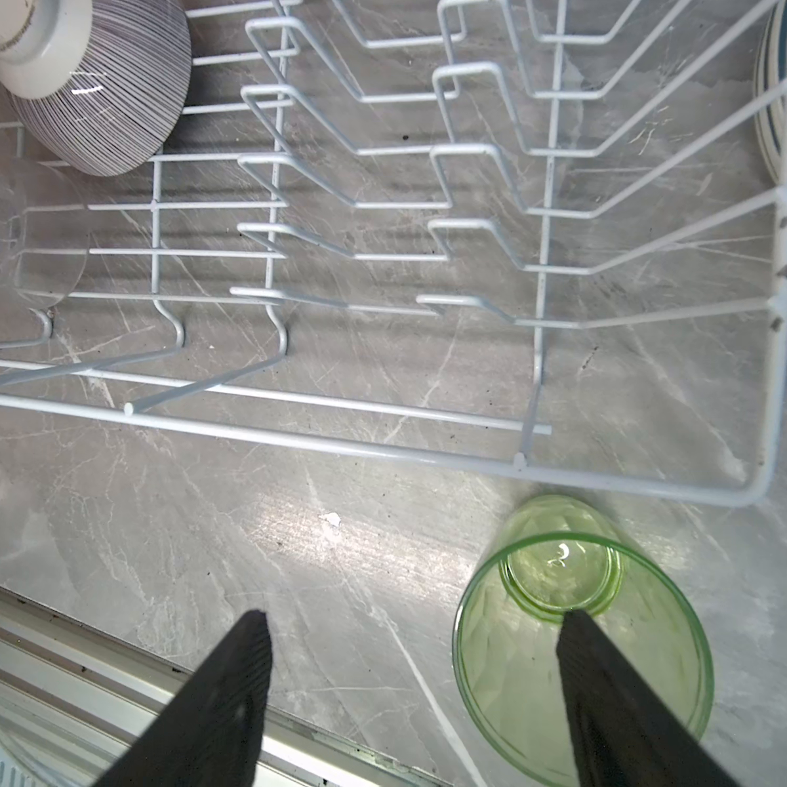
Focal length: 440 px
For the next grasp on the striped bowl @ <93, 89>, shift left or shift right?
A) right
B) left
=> B) left
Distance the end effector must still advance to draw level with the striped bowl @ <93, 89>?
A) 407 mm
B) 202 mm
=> B) 202 mm
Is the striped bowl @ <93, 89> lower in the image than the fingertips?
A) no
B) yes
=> A) no
